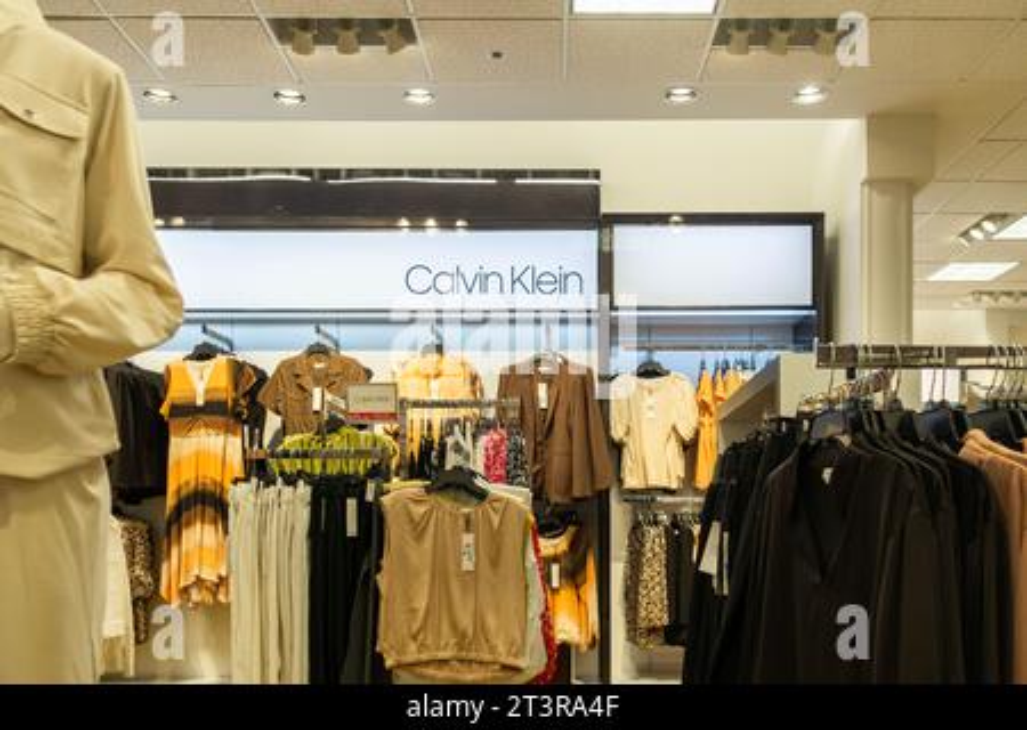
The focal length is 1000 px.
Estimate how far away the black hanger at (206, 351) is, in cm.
502.3
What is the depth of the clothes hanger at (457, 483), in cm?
305.3
